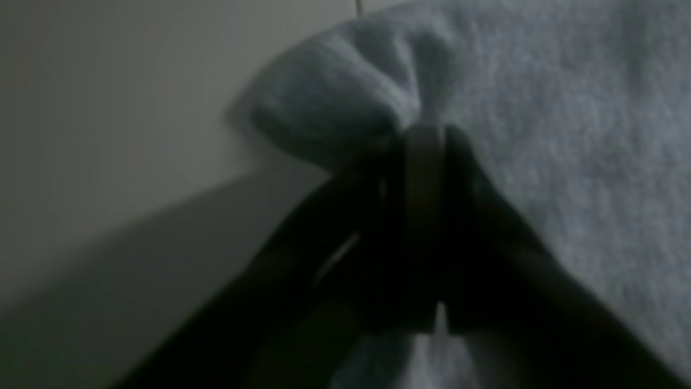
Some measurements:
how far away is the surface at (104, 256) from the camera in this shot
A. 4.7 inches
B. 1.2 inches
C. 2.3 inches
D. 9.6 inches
A.
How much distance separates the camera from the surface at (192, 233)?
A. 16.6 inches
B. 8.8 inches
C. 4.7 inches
C.
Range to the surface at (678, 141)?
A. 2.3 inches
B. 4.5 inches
B.
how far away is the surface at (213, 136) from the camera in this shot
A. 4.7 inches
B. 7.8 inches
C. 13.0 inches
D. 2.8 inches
A.
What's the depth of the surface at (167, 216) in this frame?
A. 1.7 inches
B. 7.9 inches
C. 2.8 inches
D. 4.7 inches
D.
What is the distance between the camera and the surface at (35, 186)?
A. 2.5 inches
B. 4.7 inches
B.
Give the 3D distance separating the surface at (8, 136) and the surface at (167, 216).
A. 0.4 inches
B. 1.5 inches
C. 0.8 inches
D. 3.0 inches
B.
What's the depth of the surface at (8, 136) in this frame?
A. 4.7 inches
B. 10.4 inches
A.
